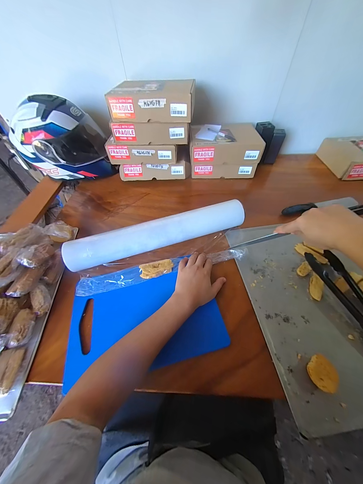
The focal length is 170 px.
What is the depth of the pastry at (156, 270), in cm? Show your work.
Edge pixels: (139, 271), (173, 264)
Real size ≈ 9.2 cm
Size in the image = sqrt((173 - 139)^2 + (271 - 264)^2) = 35 px
Depth = focal length * real size / size in the image = 170 * 9.2 / 35 = 44.7 cm
